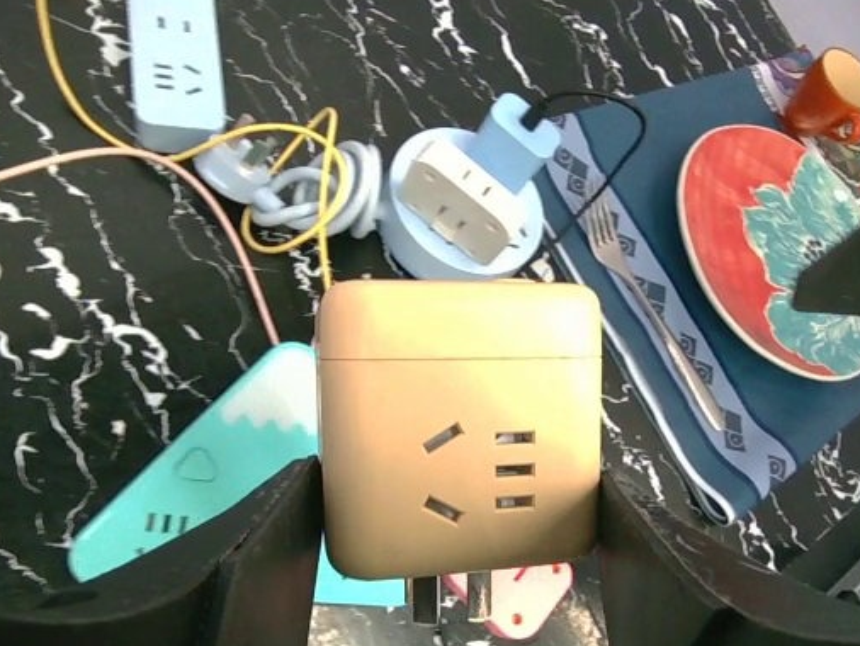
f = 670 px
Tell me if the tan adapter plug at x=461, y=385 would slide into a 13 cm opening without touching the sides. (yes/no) Yes
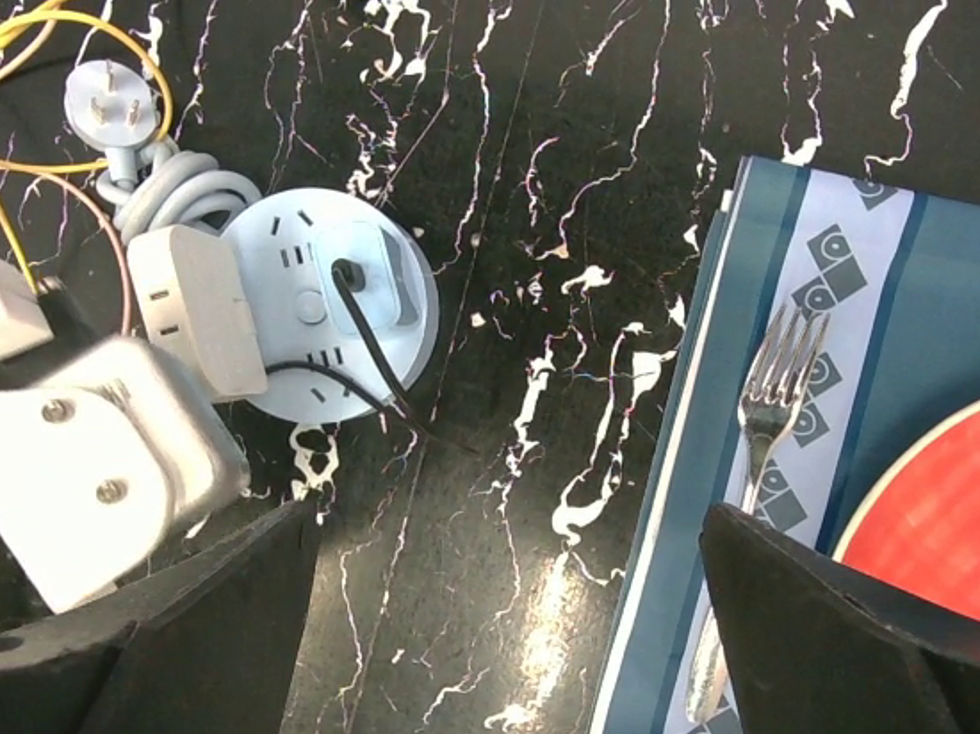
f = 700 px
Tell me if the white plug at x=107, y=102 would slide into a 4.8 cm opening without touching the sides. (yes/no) Yes
